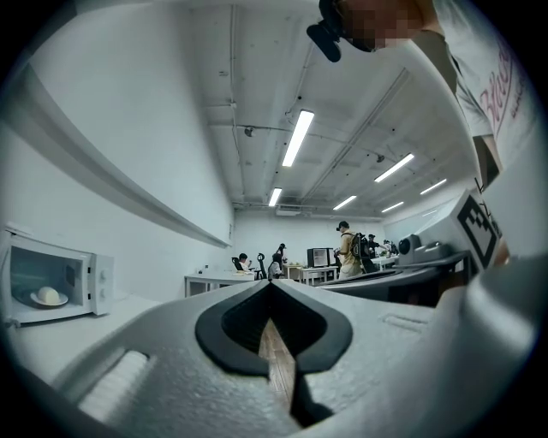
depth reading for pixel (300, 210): 5.08 m
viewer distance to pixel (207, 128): 1.72 m
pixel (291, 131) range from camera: 1.88 m
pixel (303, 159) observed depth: 3.07 m
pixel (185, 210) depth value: 1.37 m
